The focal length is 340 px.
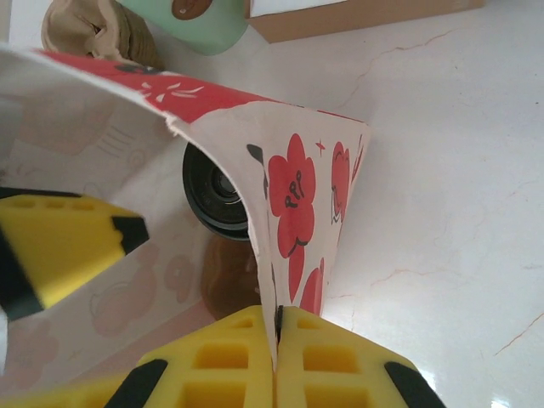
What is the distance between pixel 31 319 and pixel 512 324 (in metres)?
0.346

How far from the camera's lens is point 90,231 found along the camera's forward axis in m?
0.158

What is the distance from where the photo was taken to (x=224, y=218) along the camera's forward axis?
0.679 feet

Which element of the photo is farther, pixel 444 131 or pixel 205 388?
pixel 444 131

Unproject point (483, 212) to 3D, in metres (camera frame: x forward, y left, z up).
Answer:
(0.287, -0.185, -0.007)

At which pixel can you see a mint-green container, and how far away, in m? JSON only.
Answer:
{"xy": [191, 17], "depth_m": 0.324}

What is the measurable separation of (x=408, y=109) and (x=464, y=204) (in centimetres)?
10.0

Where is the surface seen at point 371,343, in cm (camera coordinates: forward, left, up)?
(7.1, -2.2, -3.0)

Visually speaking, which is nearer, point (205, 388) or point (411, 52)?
point (205, 388)

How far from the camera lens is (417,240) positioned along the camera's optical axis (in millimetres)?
309

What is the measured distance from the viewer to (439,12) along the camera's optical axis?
29.2 centimetres

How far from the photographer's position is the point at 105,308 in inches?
7.83

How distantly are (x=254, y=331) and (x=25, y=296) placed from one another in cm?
13.5

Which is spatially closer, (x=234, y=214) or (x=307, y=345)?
(x=307, y=345)

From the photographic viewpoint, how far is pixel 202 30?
34.7 cm

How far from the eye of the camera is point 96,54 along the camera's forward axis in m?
0.395

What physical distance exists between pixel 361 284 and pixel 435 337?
7.9 centimetres

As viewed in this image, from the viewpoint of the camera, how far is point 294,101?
358 millimetres

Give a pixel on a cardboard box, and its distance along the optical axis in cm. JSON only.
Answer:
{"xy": [365, 17], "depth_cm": 30.6}
